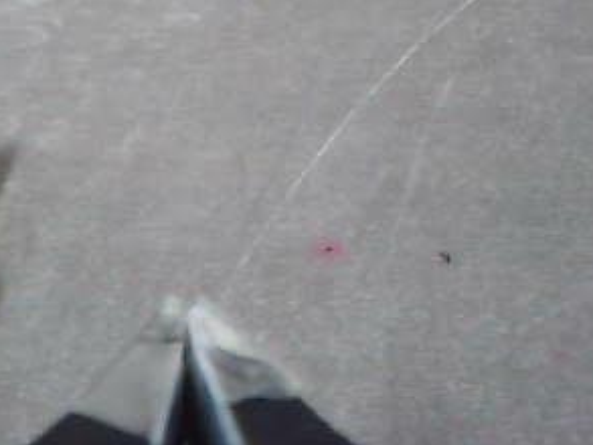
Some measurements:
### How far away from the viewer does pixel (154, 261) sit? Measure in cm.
roughly 30.3 centimeters

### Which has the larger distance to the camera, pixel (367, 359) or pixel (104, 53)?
pixel (104, 53)

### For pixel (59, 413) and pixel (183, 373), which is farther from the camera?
pixel (59, 413)

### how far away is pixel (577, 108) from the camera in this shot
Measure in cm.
roughly 36.4 centimeters

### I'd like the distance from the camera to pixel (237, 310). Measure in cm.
roughly 28.7 centimeters

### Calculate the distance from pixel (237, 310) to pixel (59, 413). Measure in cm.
roughly 6.3 centimeters

